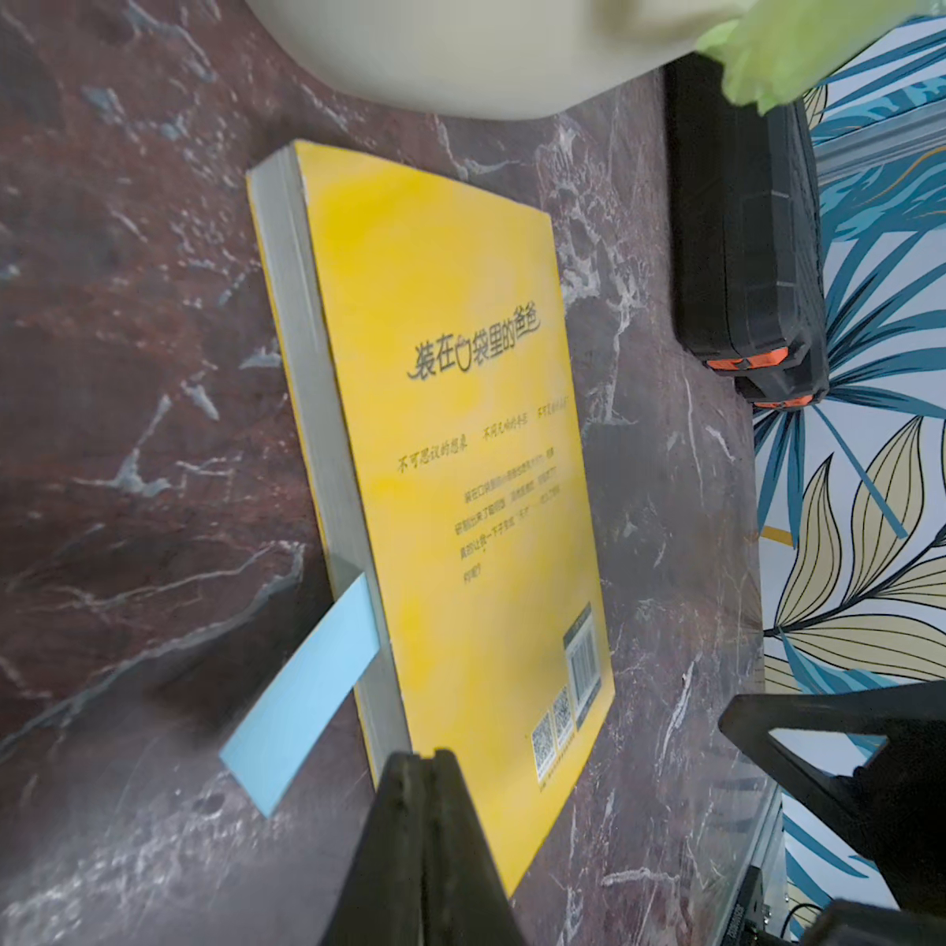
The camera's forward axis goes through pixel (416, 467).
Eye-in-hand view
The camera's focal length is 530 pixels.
Question: What would the camera-frame (x right, y down, z forward) coordinates of the yellow book be, in inches, if you shifted the origin to the gripper's fingertips?
Answer: (-0.1, -4.1, 2.1)

Question: In the camera frame (x right, y down, z forward), what are the coordinates of the blue sticky note if the origin is placed at the point where the gripper's fingertips meet? Use inches.
Answer: (-1.3, 0.2, 0.7)

